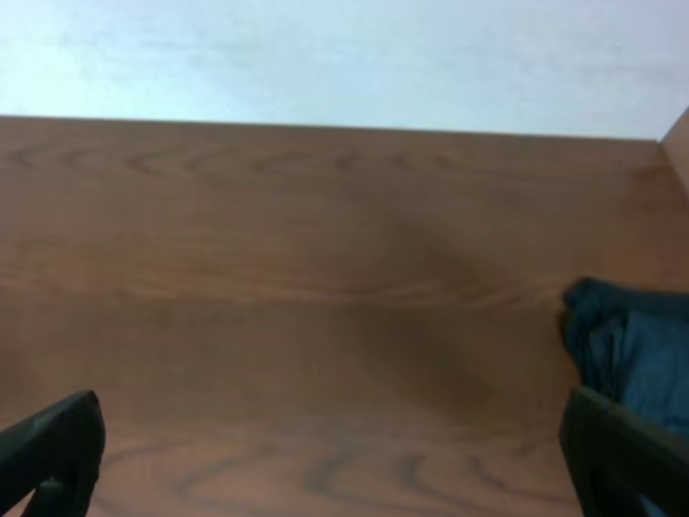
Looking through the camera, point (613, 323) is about 0.50 m away.
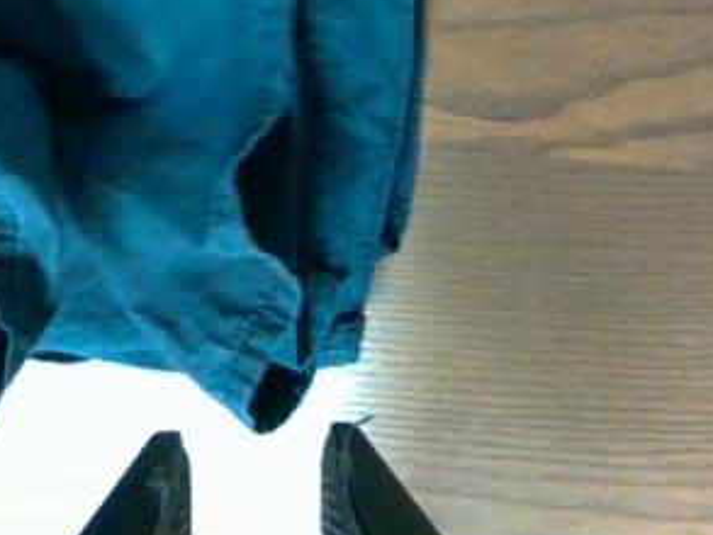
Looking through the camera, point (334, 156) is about 0.31 m away.
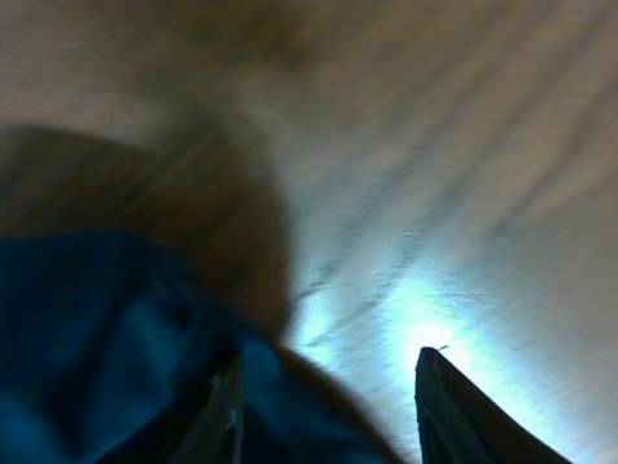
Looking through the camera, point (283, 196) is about 0.14 m away.
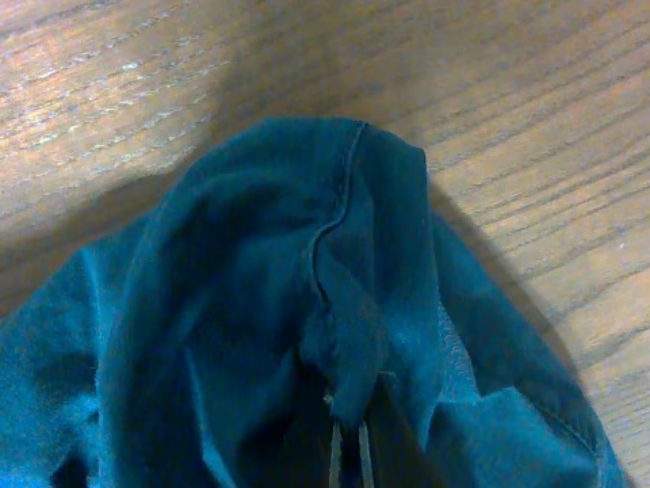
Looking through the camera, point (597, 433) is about 0.17 m away.
